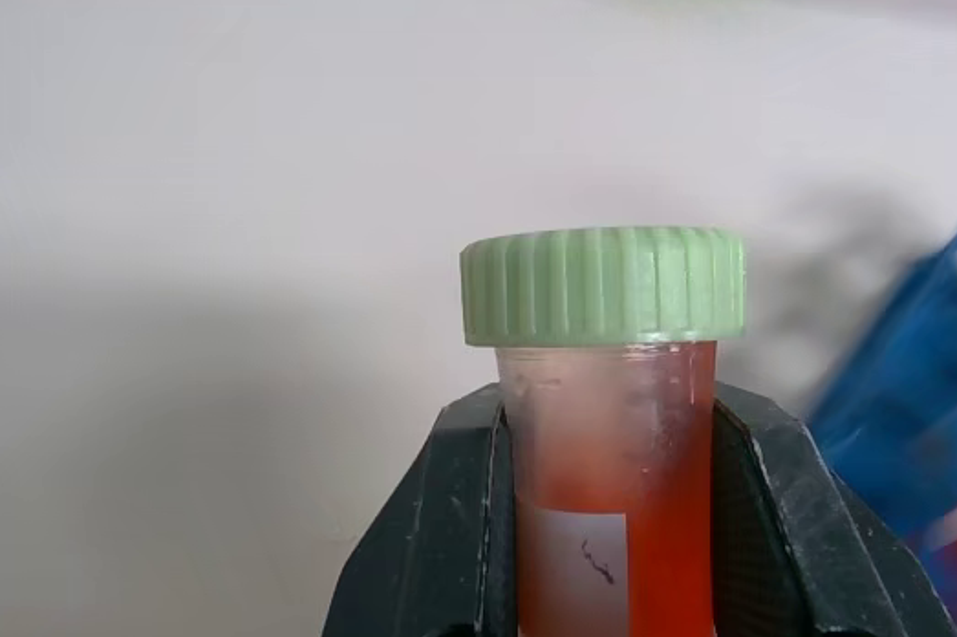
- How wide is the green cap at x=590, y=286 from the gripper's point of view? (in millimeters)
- 12 millimeters.
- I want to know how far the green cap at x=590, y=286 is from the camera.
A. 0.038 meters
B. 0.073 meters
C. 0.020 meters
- B.
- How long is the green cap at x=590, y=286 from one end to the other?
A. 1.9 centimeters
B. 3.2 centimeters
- B.
